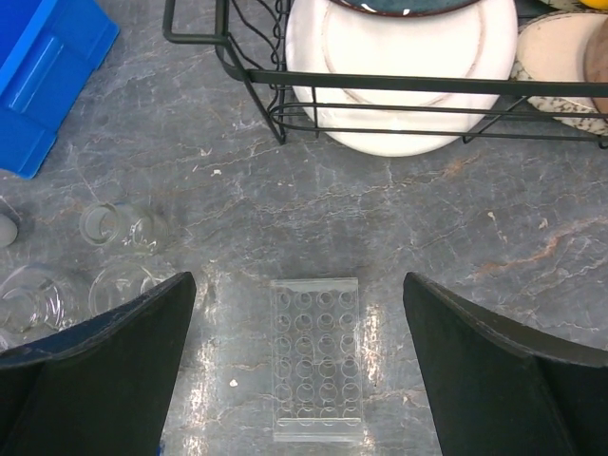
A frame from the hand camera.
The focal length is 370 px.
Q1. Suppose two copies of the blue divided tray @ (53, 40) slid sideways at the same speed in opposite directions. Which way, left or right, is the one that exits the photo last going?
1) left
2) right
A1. 2

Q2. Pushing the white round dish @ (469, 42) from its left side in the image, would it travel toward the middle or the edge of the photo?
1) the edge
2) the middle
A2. 1

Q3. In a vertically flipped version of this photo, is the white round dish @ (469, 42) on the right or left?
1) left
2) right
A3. 2

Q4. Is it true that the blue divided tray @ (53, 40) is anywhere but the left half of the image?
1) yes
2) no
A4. 2

